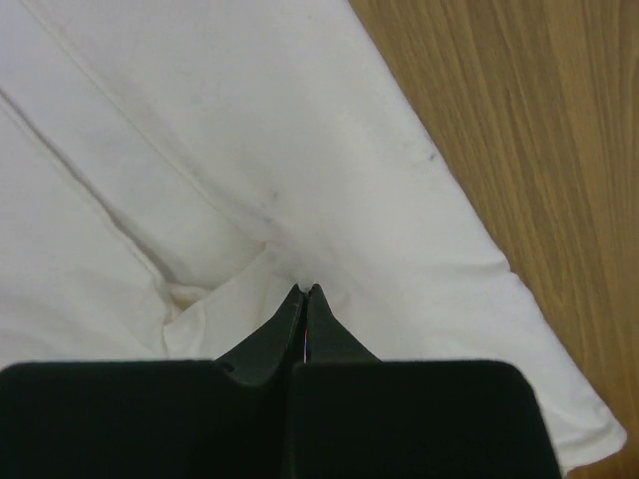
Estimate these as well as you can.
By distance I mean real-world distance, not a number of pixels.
direct distance pixel (69, 61)–pixel (81, 318): 5in.
depth order pixel (120, 455) vs pixel (122, 75) - farther: Pixel (122, 75).
camera-to-pixel (74, 188) distance: 7in.
depth to pixel (81, 318): 7in.
pixel (182, 218) depth (from camera): 7in.
larger camera distance pixel (485, 166) or pixel (69, 61): Pixel (485, 166).
est. distance pixel (120, 455) to pixel (74, 188): 7in.
